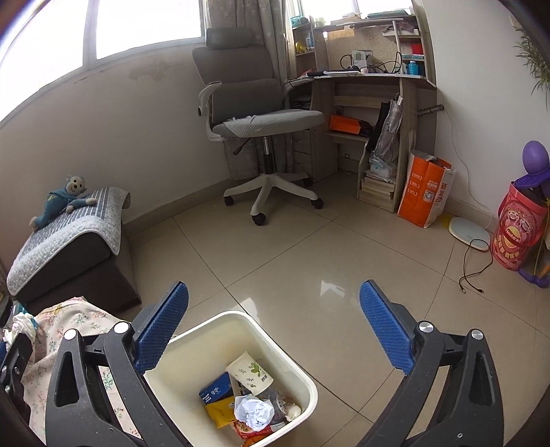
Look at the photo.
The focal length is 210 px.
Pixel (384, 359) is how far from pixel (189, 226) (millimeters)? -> 1077 mm.
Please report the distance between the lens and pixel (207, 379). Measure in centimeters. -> 36.3 cm.
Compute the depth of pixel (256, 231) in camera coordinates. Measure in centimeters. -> 99.7 cm.
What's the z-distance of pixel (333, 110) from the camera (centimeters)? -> 125.3 cm.
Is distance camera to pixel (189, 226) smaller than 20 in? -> No.
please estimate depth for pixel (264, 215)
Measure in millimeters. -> 1035 mm.
